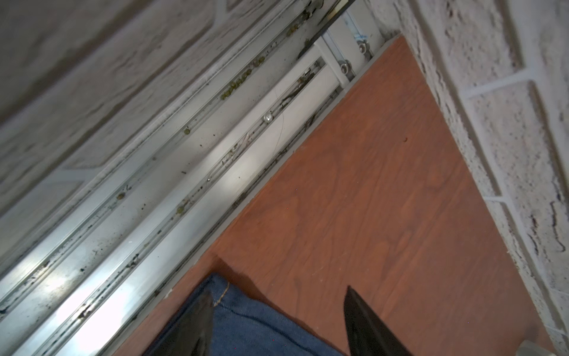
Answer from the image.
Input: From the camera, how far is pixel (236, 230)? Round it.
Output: 15 cm
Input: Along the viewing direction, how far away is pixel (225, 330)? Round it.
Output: 15 cm
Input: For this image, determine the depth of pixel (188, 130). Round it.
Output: 18 cm
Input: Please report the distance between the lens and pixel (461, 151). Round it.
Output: 23 cm
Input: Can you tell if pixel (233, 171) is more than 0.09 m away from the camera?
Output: Yes
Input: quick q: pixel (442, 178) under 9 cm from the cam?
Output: No
